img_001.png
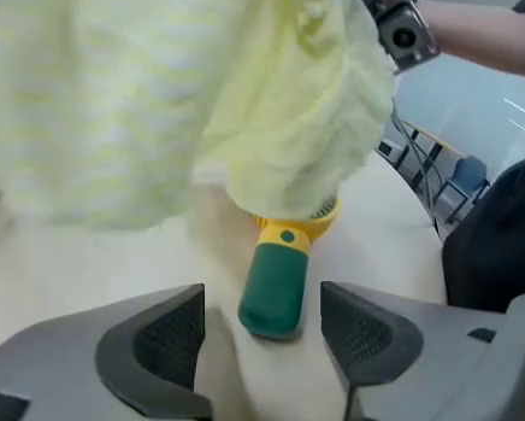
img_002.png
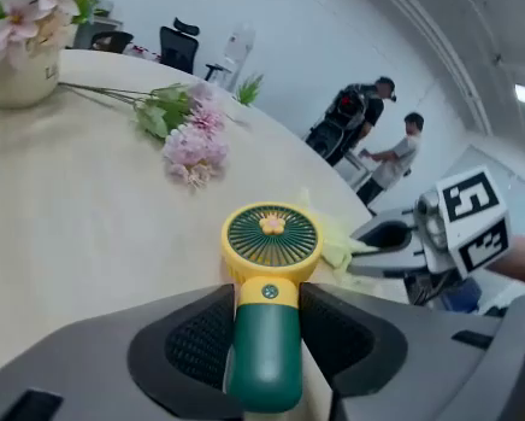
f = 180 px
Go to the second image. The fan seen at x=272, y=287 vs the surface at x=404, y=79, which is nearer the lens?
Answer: the fan seen at x=272, y=287
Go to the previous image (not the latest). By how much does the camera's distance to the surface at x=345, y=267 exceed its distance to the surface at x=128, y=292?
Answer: about 52 mm
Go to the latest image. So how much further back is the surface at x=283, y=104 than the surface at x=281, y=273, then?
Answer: about 2256 mm
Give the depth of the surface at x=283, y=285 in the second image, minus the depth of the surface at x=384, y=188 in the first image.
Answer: -184 mm
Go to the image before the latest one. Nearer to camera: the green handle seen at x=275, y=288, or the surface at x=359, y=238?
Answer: the green handle seen at x=275, y=288
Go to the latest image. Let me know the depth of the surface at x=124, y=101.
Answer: about 225 mm
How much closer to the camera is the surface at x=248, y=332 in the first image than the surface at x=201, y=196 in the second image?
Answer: 84 mm
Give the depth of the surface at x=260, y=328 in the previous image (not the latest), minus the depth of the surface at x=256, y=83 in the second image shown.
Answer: -300 mm
